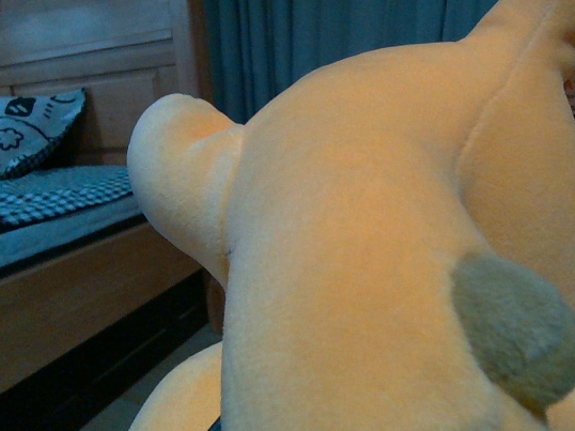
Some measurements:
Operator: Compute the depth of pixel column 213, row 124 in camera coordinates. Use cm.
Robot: 13.1 cm
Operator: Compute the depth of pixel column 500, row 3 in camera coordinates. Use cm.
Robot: 13.3 cm
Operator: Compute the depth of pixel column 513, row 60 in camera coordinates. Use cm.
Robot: 11.9 cm
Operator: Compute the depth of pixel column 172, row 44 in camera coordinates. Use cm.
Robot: 107.7 cm
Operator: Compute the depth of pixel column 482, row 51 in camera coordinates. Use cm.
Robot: 12.0 cm
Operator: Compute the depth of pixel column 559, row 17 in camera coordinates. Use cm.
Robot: 12.3 cm
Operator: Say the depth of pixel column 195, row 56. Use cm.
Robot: 106.0 cm
